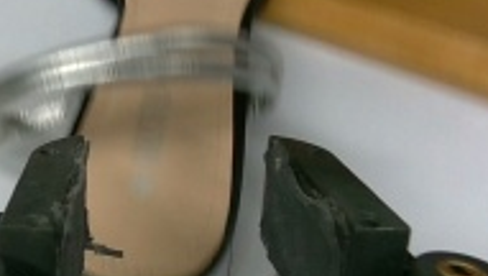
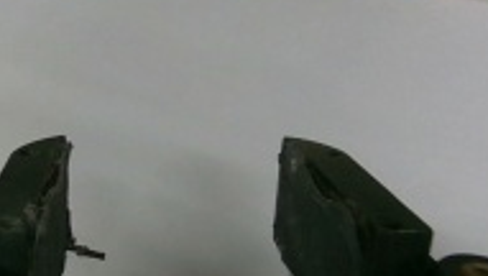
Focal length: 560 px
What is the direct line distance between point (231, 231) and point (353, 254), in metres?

Estimated: 0.071 m.

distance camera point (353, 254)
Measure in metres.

Estimated at 0.078 m.

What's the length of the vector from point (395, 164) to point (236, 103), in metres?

Just about 0.046 m.

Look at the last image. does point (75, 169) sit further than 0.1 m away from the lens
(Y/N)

Y.

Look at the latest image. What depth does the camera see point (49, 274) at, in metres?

Around 0.076 m.

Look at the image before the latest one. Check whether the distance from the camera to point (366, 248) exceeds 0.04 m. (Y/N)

Y.

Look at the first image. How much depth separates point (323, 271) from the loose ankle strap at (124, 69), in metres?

That's about 0.088 m.

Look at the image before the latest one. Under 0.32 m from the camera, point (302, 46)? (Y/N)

Y.

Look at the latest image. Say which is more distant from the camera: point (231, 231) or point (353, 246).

Point (231, 231) lies farther out.

